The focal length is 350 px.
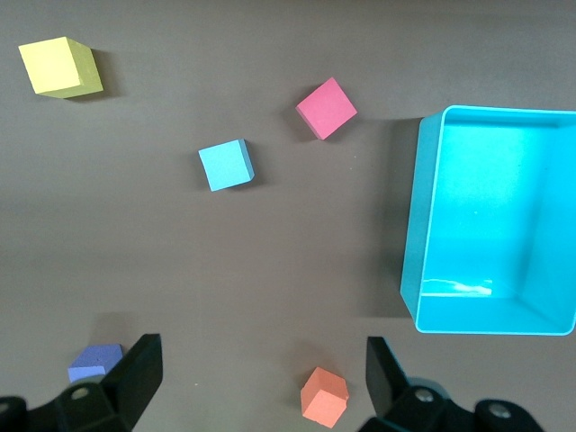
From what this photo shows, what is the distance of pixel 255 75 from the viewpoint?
51.9 cm

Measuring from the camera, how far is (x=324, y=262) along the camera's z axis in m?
0.590

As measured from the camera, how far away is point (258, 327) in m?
0.616

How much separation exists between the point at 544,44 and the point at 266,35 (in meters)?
0.417

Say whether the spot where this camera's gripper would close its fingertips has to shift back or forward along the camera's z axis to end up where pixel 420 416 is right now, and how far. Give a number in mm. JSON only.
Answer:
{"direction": "back", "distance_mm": 69}

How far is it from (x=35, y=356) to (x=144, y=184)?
0.383 meters

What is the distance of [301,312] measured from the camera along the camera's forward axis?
61.1 centimetres

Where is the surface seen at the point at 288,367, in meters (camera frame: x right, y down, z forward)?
(-0.003, 0.275, 0.637)

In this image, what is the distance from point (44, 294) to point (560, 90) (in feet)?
2.966

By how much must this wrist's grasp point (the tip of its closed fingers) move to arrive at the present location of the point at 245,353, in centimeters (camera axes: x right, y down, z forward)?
(-7.0, 18.6, 46.4)

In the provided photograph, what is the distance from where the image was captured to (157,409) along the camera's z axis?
65.3 cm

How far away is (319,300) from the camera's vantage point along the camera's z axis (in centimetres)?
60.6

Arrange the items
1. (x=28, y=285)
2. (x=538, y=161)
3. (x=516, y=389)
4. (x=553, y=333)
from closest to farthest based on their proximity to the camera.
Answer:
1. (x=553, y=333)
2. (x=538, y=161)
3. (x=28, y=285)
4. (x=516, y=389)

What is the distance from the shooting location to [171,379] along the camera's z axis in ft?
2.093

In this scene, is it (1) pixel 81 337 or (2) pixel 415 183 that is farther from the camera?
(1) pixel 81 337

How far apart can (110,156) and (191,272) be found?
0.225 m

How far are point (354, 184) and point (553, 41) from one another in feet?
1.188

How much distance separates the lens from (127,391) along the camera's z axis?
118 millimetres

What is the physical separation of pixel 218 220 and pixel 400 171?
0.305m

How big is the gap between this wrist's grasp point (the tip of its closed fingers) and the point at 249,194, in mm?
412

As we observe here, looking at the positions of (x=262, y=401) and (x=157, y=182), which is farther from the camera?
(x=262, y=401)

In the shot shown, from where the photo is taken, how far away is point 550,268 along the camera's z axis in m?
0.540

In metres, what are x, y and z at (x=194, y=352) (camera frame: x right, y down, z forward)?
(-0.172, 0.243, 0.625)

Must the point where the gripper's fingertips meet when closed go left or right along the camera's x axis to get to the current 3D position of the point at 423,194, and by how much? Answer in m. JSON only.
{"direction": "right", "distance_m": 0.205}

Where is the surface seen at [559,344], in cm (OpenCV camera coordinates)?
(49.7, 23.4, 63.7)

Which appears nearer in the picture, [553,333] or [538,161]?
[553,333]

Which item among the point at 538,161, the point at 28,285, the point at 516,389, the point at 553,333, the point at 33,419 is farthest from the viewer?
the point at 516,389
